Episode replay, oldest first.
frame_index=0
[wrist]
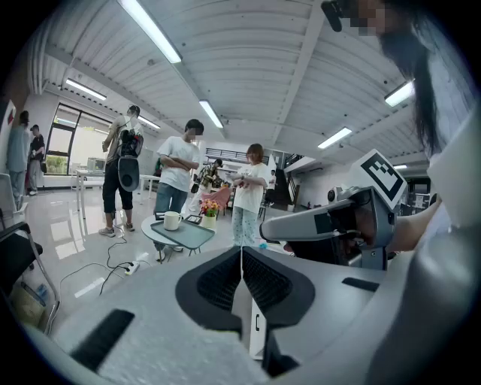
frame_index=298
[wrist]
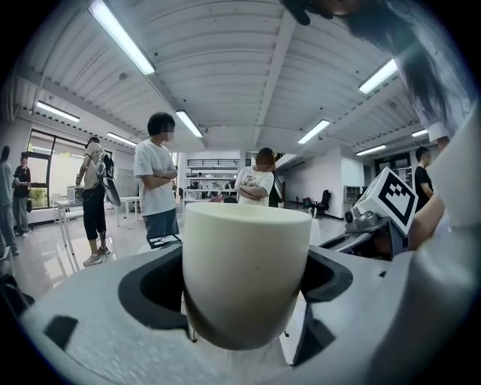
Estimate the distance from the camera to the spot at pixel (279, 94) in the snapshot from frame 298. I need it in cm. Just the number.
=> 167
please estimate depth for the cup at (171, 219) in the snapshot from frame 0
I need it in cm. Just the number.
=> 56
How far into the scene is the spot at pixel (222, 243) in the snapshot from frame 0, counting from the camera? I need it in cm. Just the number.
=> 181
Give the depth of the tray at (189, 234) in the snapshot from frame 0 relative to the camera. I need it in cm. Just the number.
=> 57
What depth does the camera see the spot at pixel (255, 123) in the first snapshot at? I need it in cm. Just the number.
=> 296
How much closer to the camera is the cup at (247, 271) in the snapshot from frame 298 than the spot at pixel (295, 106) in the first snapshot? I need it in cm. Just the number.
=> 185
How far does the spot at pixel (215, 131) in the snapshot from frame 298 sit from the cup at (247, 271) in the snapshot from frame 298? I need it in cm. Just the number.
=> 370
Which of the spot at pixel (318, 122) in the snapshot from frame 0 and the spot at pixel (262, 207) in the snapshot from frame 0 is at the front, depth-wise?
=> spot at pixel (318, 122) in the snapshot from frame 0
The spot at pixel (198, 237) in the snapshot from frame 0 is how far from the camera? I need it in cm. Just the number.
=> 58
